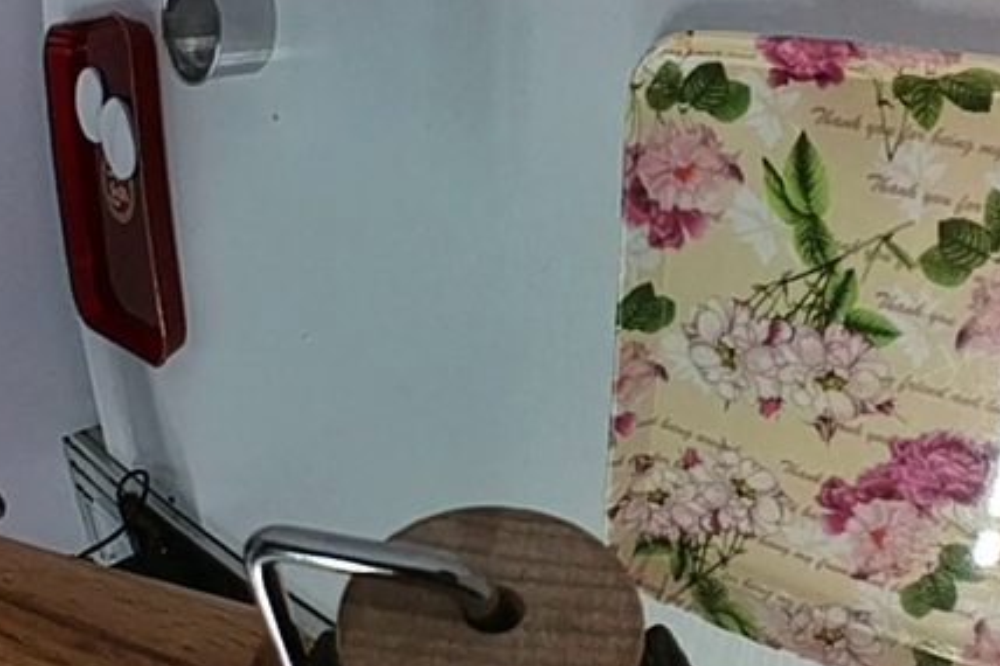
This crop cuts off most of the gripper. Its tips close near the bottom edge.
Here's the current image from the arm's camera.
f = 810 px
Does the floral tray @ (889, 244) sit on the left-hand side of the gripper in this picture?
No.
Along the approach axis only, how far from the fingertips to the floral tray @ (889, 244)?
139 mm.
